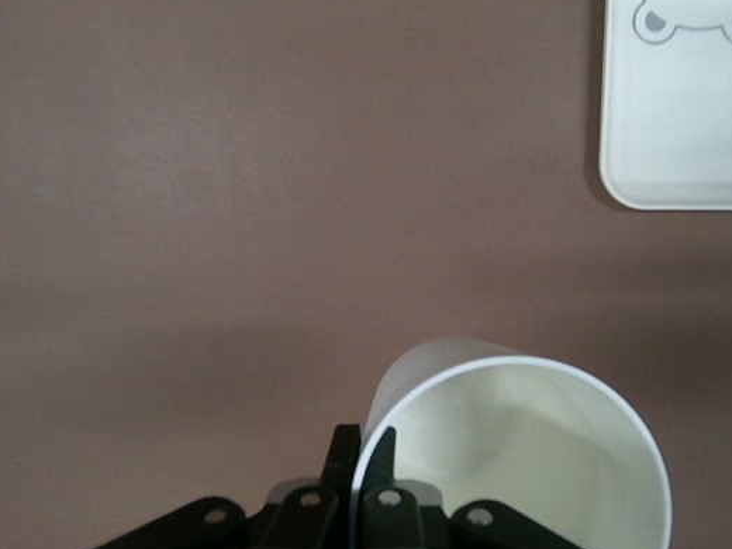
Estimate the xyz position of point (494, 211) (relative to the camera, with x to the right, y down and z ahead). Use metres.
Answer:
(0.094, -0.046, 0.394)

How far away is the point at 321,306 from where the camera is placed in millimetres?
411

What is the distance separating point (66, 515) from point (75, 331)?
15.1 centimetres

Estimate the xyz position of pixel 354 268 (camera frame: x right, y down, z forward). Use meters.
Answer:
(-0.008, -0.005, 0.406)

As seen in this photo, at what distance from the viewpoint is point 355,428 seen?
160 mm

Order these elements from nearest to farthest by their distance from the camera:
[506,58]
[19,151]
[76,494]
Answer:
[506,58], [19,151], [76,494]

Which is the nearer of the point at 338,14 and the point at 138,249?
the point at 338,14

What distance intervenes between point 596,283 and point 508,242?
72 millimetres

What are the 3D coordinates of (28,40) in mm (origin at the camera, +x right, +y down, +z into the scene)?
(-241, -168, 401)

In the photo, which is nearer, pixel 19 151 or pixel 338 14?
pixel 338 14

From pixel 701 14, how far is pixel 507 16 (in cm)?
13.6

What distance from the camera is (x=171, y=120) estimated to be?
1.316 ft

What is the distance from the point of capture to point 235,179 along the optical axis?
15.88 inches

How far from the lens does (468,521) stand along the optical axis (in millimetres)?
109

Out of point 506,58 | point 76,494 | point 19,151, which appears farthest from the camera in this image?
point 76,494

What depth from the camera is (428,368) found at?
0.504ft

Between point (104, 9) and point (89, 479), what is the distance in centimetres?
35.4

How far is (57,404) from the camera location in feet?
1.423

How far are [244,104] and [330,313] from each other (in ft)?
0.536

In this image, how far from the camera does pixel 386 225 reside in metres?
0.400

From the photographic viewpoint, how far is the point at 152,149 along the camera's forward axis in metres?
0.405

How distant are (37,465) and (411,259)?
0.335 meters

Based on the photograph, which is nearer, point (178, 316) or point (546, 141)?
point (546, 141)
